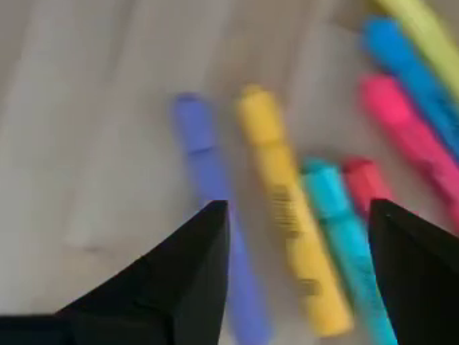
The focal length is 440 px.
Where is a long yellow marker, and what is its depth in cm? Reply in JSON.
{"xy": [326, 305], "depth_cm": 20.2}
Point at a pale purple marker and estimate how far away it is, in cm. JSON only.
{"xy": [192, 112], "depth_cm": 20.8}
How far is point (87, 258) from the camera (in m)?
0.213
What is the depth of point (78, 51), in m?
0.220
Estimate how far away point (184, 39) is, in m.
0.224
